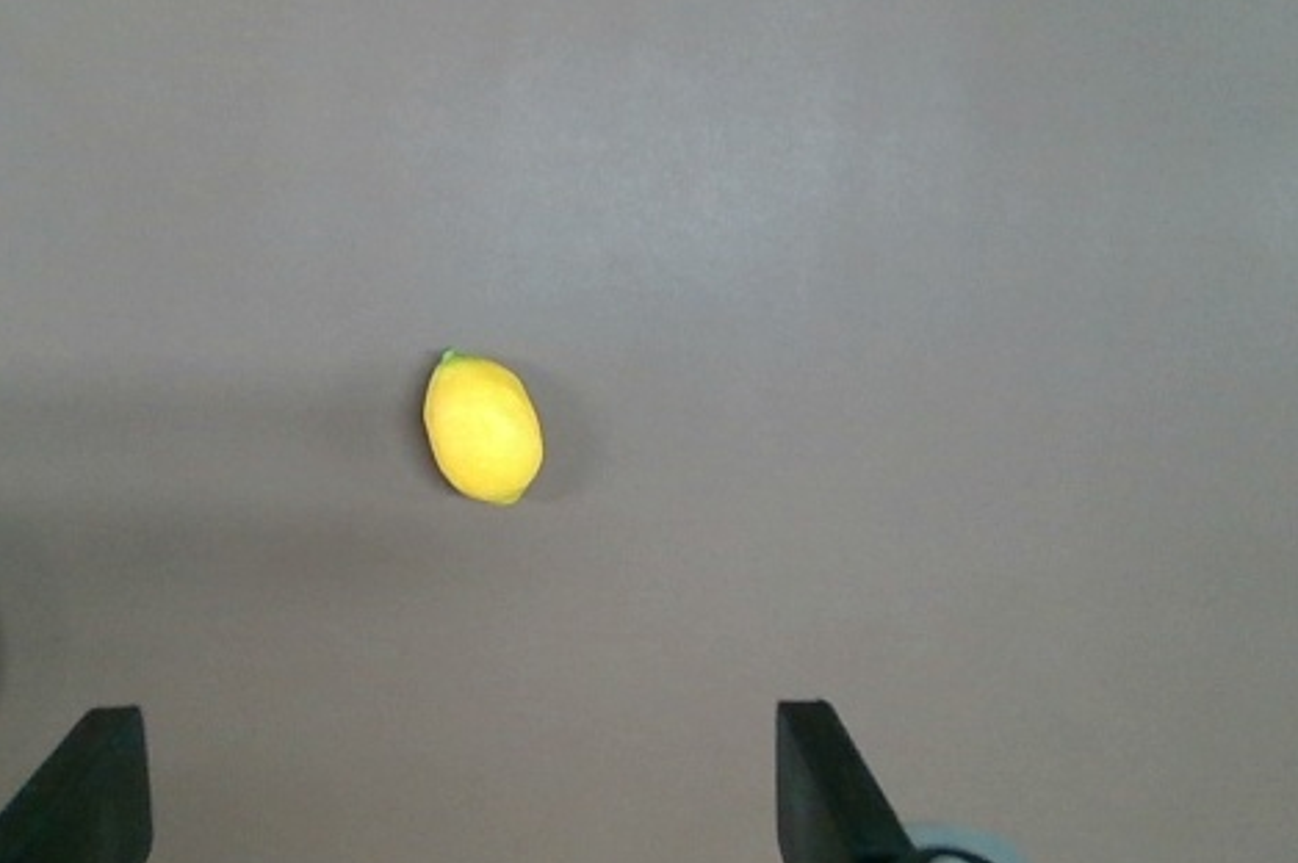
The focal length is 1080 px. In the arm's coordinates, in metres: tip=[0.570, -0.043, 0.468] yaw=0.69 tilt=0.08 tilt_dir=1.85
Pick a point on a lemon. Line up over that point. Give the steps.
Lemon: at (480, 427)
Going straight down, the gripper lands at: (484, 404)
Error right in the picture ≈ -0.002 m
Error up in the picture ≈ -0.012 m
Picture right, in the arm's axes = (cos(yaw), sin(yaw)) = (cos(0.69), sin(0.69)) = (0.771, 0.637)
Picture up, in the arm's axes = (-sin(yaw), cos(yaw)) = (-0.637, 0.771)
Move = error right × picture right + error up × picture up = -0.002 × (0.771, 0.637) + (-0.012) × (-0.637, 0.771) = (0.006, -0.011) m
Goal = tip + move = (0.570, -0.043) + (0.006, -0.011) = (0.576, -0.054) m
Distance to move = √(0.006² + (-0.011)²) = 0.013 m
Lined up already (within 0.02 m)? 0.013 < 0.02, so yes
